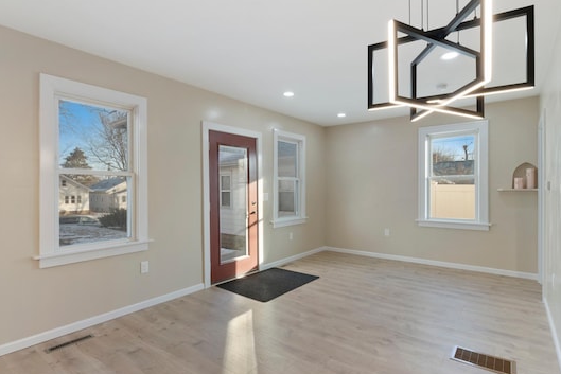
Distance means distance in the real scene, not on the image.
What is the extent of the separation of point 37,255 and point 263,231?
2971mm

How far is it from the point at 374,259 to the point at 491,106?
3.09 meters

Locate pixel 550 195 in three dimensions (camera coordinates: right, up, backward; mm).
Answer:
(2499, -79, -2836)

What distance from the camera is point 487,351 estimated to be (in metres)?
2.47

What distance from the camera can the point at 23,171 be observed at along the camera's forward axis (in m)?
2.63

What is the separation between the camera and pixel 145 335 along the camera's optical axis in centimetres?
282

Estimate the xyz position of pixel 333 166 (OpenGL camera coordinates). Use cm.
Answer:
(110, 41, -641)

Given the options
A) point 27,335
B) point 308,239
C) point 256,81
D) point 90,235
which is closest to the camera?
point 27,335

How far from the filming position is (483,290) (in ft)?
12.8

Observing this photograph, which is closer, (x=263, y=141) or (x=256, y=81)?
(x=256, y=81)

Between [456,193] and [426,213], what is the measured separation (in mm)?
563

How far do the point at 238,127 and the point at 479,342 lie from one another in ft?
12.3

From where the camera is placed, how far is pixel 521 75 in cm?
350

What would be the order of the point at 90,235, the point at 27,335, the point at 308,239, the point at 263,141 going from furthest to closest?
the point at 308,239
the point at 263,141
the point at 90,235
the point at 27,335

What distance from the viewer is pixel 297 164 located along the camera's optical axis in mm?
5934

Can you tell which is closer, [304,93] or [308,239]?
[304,93]

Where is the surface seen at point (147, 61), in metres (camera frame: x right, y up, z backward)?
(-1.36, 1.29, -3.24)

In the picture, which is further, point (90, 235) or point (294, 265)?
point (294, 265)

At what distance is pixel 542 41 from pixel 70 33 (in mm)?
4060

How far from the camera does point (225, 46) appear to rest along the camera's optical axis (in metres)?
2.85

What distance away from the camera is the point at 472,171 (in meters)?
4.90

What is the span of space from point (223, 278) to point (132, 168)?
76.0 inches

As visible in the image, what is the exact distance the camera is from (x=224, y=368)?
2.30 metres
